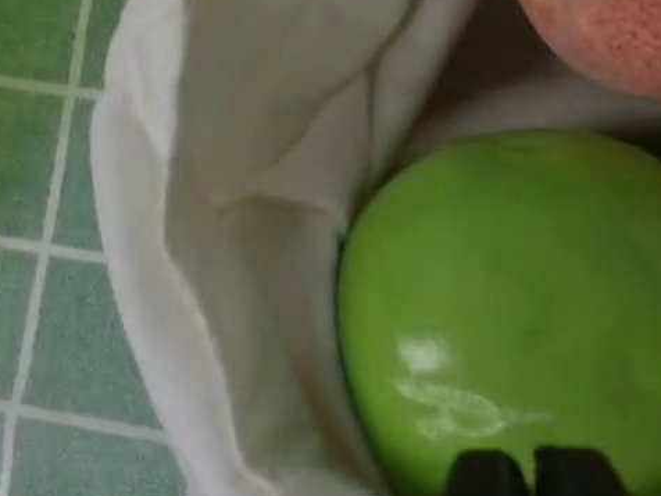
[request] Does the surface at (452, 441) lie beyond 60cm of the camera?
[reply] nope
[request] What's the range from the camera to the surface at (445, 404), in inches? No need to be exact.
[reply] 9in
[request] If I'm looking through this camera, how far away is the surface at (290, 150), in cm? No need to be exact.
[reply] 28cm
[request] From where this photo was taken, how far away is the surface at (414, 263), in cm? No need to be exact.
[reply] 25cm
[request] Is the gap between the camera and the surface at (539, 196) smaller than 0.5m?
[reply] yep
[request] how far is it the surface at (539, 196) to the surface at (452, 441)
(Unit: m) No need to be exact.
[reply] 0.05m
